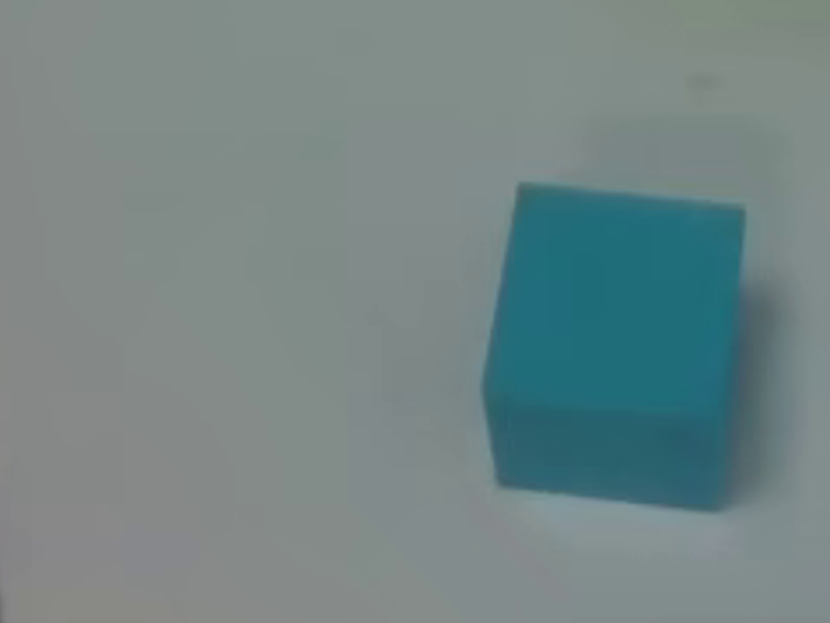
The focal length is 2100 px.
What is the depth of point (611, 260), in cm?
34.9
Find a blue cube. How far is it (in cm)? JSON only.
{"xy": [614, 341], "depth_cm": 34.1}
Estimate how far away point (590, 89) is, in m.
0.42
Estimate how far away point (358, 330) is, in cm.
38.6
